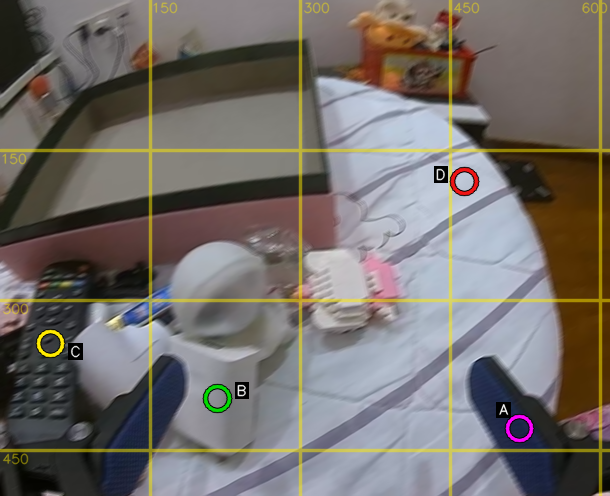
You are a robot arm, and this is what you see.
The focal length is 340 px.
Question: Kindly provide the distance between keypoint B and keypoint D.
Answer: About 0.230m apart.

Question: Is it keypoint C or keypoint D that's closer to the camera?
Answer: Keypoint C, it seems.

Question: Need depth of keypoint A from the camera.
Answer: Roughly 0.065m from the viewpoint.

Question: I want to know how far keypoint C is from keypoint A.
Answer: Looks like 0.212m.

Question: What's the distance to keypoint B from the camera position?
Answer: I'd estimate 0.130m.

